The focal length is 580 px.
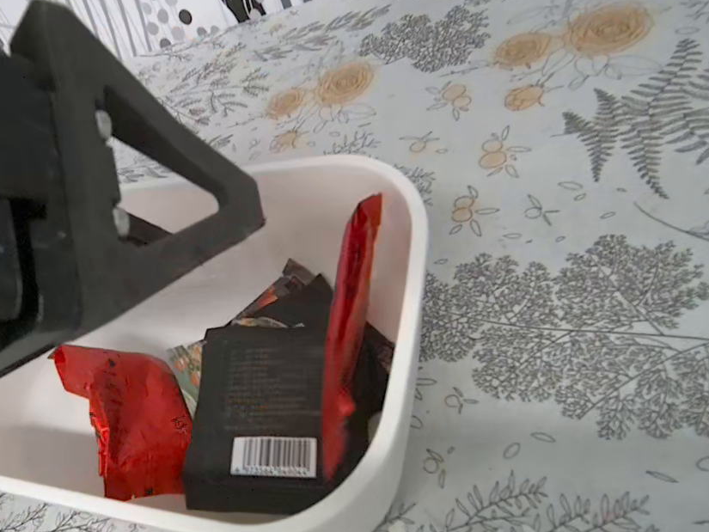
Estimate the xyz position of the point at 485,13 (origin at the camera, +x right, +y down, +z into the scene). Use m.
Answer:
(0.075, -0.146, 0.416)

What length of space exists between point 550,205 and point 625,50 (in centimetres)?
10.3

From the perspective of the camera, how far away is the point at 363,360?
260mm

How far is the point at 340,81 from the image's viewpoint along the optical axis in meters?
0.42

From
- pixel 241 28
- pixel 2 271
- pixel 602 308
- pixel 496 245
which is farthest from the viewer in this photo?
pixel 241 28

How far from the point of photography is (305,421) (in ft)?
0.81

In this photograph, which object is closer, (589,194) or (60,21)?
(60,21)

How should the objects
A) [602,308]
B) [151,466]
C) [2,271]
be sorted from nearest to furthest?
[2,271], [151,466], [602,308]

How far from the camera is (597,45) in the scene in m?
0.37

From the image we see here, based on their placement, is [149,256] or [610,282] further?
[610,282]

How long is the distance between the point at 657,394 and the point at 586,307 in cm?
4.3

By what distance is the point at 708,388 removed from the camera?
0.24m

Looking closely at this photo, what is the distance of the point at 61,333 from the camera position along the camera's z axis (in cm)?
10.8

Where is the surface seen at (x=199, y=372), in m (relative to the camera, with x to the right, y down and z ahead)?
(-0.076, 0.048, 0.271)

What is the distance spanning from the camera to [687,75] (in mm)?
340

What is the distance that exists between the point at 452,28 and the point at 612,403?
258 millimetres

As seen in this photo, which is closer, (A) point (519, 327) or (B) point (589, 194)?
(A) point (519, 327)

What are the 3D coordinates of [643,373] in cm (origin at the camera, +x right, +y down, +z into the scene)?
(10.4, 4.0, 25.1)

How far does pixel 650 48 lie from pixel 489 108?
77mm

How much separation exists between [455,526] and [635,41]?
0.26 m

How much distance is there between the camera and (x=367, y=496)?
0.18 metres

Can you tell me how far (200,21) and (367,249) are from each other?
37.3 cm

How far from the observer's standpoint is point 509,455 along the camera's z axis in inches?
9.47
